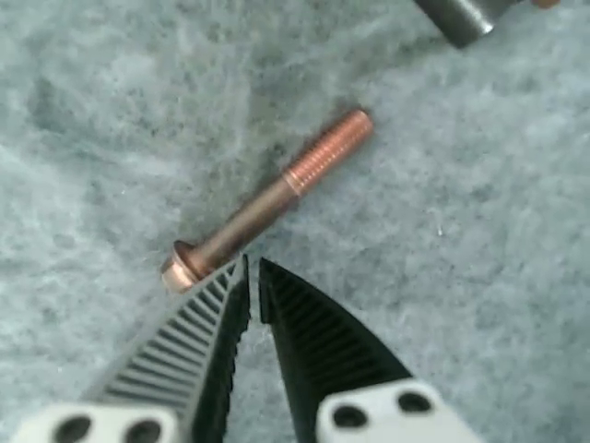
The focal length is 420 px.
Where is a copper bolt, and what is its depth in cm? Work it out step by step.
Pixel: (277, 189)
Edge pixels: (163, 280), (372, 122)
Size in the image = sqrt((372 - 163)^2 + (280 - 122)^2) = 262 px
Actual size: about 8.2 cm
Distance from the camera = focal length * actual size / size in the image = 420 * 8.2 / 262 = 13.1 cm
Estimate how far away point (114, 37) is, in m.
0.116
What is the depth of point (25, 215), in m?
0.134
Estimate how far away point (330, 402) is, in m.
0.075
